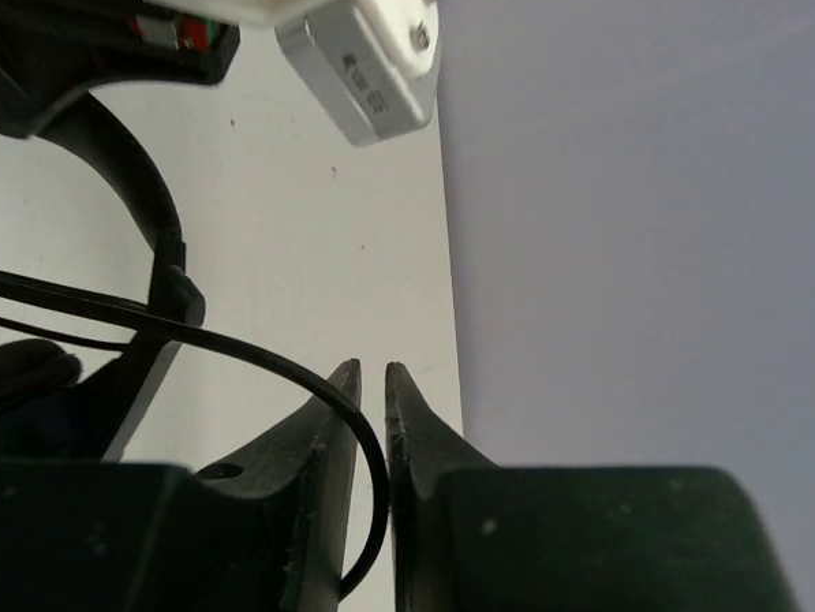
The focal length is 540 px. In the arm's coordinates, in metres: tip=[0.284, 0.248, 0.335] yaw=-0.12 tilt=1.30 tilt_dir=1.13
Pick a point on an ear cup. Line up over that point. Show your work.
Ear cup: pixel (10, 373)
Going straight down, the gripper lands at: (22, 420)
Offset right in the picture ~ -0.066 m
Offset up in the picture ~ -0.001 m
Picture right, in the arm's axes = (cos(yaw), sin(yaw)) = (cos(-0.12), sin(-0.12)) = (0.993, -0.120)
Picture up, in the arm's axes = (-sin(yaw), cos(yaw)) = (0.120, 0.993)
Move = offset right * picture right + offset up * picture up = -0.066 * (0.993, -0.120) + (-0.001) * (0.120, 0.993) = (-0.066, 0.007) m
Target = tip + move = (0.284, 0.248) + (-0.066, 0.007) = (0.218, 0.255) m
Length of the move = sqrt((-0.066)**2 + 0.007**2) = 0.066 m
Lined up already (within 0.02 m)? 0.066 >= 0.02, so no
